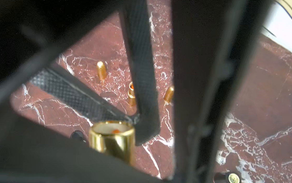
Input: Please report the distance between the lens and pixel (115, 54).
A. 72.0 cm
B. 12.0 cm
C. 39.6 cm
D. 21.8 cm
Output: C. 39.6 cm
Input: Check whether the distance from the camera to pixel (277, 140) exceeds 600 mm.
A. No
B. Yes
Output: A. No
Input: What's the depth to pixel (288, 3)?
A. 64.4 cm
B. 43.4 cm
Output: B. 43.4 cm
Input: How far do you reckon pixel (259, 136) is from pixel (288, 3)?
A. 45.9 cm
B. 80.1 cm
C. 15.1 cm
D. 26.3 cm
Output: D. 26.3 cm
